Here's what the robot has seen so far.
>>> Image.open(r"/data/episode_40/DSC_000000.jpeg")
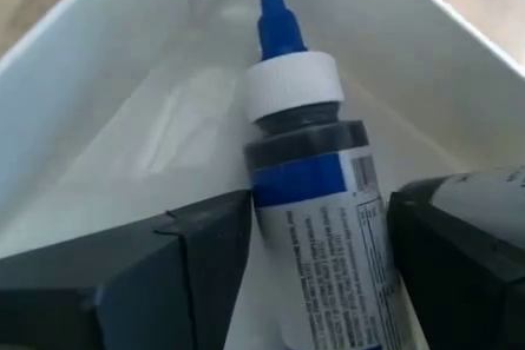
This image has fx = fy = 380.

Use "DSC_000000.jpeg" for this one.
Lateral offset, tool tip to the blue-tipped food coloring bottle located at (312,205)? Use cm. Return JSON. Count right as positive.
{"right_cm": -0.5}
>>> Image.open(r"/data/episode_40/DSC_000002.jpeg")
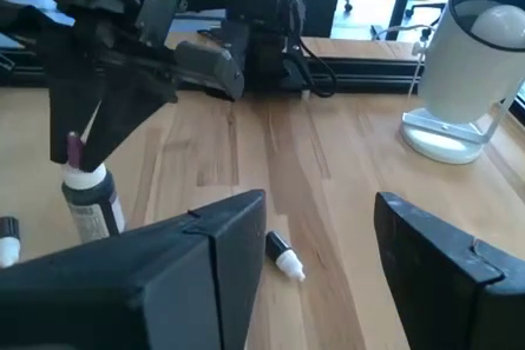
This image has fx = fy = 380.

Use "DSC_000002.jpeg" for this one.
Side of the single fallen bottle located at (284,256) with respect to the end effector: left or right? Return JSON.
{"answer": "left"}
